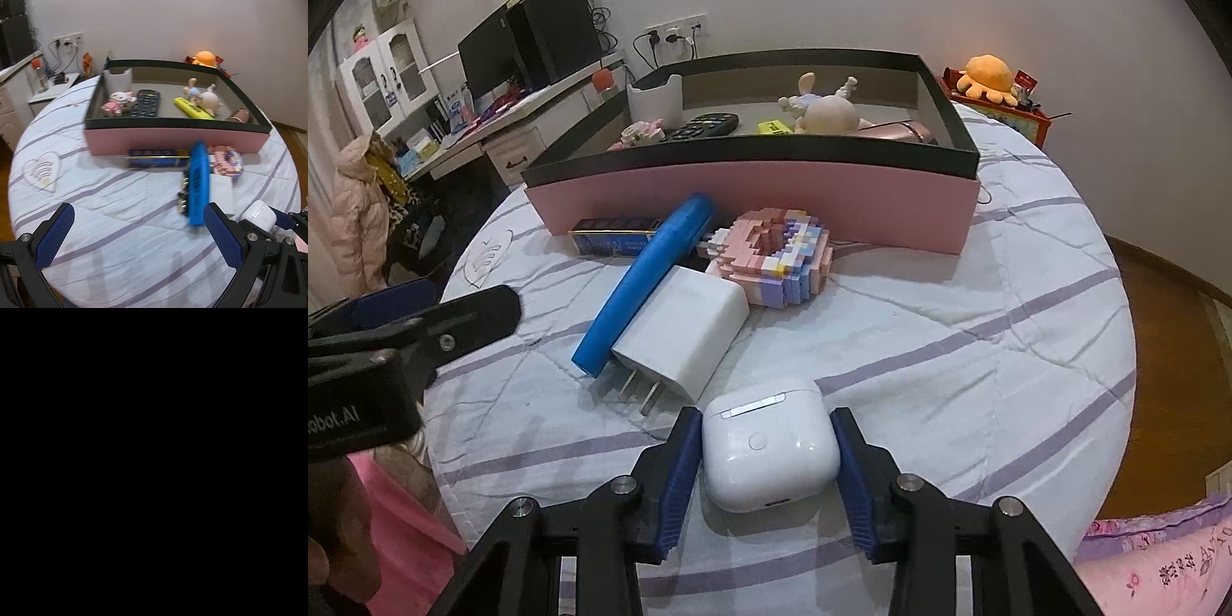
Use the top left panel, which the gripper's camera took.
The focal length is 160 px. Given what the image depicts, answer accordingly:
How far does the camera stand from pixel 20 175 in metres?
0.160

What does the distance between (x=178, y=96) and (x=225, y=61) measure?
3.855 feet

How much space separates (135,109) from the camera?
0.788 feet

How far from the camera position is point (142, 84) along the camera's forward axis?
13.30 inches

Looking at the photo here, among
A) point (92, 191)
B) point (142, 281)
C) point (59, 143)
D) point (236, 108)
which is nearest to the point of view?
point (142, 281)

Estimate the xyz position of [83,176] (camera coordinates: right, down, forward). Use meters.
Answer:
(-0.086, 0.027, 0.177)

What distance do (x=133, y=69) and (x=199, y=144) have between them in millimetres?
251

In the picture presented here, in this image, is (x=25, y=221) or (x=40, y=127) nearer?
(x=25, y=221)

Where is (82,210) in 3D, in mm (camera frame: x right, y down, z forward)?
(-76, 61, 149)

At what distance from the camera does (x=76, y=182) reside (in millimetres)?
169

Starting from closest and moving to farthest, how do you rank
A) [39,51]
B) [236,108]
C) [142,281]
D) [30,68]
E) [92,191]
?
[142,281] → [92,191] → [236,108] → [30,68] → [39,51]

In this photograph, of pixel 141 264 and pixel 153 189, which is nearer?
pixel 141 264

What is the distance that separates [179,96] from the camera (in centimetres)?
31.5

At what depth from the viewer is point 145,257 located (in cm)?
12.7

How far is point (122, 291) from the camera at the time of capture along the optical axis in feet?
0.330

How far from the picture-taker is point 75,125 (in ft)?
0.766

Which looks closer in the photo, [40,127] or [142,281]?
[142,281]

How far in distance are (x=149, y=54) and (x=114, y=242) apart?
4.051 feet

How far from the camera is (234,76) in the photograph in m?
1.186

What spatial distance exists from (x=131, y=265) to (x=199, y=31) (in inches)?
53.07

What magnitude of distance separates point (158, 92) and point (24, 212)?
0.303m

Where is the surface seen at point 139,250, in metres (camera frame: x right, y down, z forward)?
(-0.012, 0.093, 0.131)

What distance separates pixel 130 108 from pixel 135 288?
0.249 metres
